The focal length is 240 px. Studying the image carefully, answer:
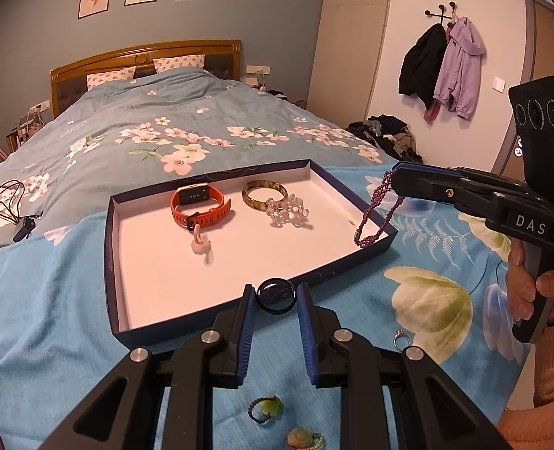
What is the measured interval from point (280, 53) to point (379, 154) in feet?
6.399

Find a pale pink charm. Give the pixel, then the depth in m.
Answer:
(199,245), 0.234 m

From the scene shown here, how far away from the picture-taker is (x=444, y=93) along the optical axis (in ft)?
3.399

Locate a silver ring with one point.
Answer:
[401, 338]

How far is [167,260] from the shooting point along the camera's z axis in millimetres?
218

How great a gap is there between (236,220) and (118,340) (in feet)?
0.607

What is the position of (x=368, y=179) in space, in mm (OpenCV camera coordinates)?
(170, -86, 414)

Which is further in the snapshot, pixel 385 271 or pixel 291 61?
pixel 291 61

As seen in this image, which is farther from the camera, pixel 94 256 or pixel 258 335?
pixel 94 256

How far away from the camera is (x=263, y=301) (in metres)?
0.126

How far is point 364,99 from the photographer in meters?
1.788

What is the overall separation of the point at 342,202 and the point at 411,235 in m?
0.113

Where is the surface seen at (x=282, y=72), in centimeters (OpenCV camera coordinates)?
(5.8, -161.7, 214.9)

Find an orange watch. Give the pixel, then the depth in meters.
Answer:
[198, 205], 0.290 meters

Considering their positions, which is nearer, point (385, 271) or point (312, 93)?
point (385, 271)

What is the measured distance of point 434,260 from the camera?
0.265 meters

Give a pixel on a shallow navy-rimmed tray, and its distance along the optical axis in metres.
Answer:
(115, 260), 0.195 metres

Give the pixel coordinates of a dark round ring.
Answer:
(276,302)

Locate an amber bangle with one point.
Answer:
[265,196]

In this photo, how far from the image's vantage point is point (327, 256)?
0.252 meters

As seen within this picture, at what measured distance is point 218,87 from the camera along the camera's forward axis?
148.8 centimetres

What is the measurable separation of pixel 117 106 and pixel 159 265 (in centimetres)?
115.4

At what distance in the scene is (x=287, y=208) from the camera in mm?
298
